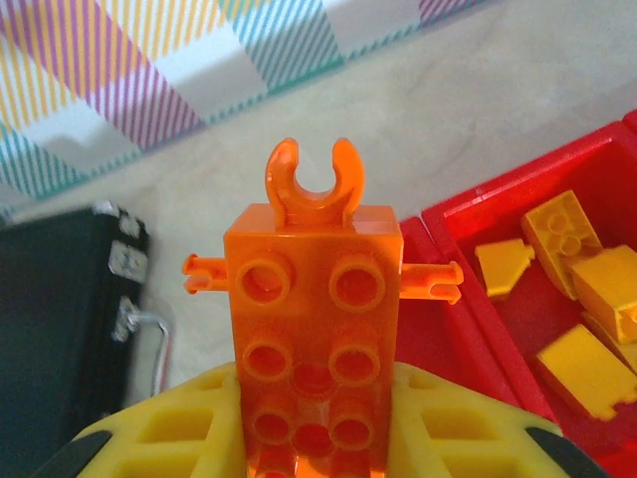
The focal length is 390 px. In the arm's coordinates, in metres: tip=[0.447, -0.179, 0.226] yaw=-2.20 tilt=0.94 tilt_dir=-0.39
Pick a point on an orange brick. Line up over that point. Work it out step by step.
Orange brick: at (313, 299)
Where the gripper would land: (316, 388)
Error right in the picture: about 0.009 m
Error up in the picture: about 0.013 m
Picture right, in the arm's axes = (cos(yaw), sin(yaw)) = (cos(-2.20), sin(-2.20)) = (-0.589, -0.808)
Picture up, in the arm's axes = (-sin(yaw), cos(yaw)) = (0.808, -0.589)
Move = error right * picture right + error up * picture up = 0.009 * (-0.589, -0.808) + 0.013 * (0.808, -0.589) = (0.005, -0.015) m
Target = tip + move = (0.447, -0.179) + (0.005, -0.015) = (0.452, -0.194) m
Distance to move = sqrt(0.005^2 + (-0.015)^2) = 0.016 m
Already lined up (within 0.02 m)? 0.016 < 0.02, so yes
